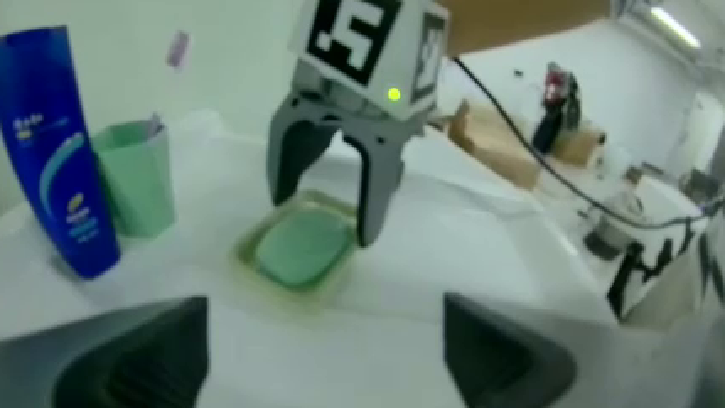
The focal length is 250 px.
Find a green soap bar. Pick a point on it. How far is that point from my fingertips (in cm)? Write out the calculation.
Where the fingertips would meet: at (343, 293), depth ≈ 11.0 cm
Green soap bar: at (302, 246), depth ≈ 19.0 cm
Forward = object depth - fingertip depth = 19.0 - 11.0 = 8.0 cm
Right of the fingertips ≈ -2.6 cm
Down from the fingertips ≈ 0.1 cm
Straight-line distance = √(forward² + right² + down²) = √(8.0² + (-2.6)² + 0.1²) = 8.4 cm
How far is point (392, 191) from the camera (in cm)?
18.5
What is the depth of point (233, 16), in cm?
54.6
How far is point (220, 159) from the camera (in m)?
0.34
